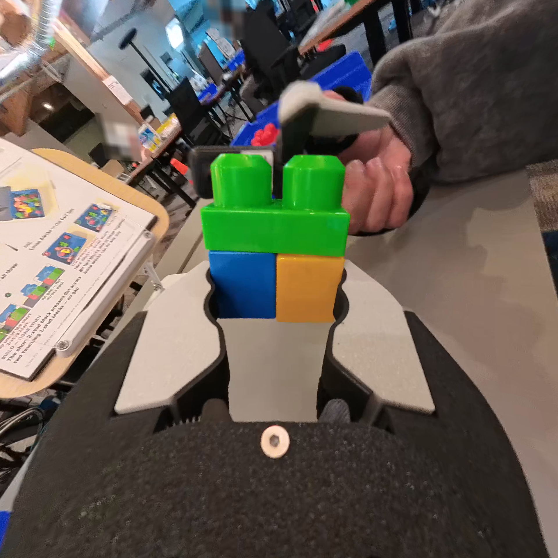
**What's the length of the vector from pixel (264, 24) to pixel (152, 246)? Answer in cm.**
240.2 cm

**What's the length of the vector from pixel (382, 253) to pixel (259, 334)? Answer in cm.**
18.0 cm

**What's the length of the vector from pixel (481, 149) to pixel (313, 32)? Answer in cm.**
177.7 cm

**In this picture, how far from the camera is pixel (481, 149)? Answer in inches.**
8.6 in

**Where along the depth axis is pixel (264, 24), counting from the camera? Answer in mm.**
1825 mm

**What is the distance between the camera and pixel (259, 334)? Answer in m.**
0.307 m

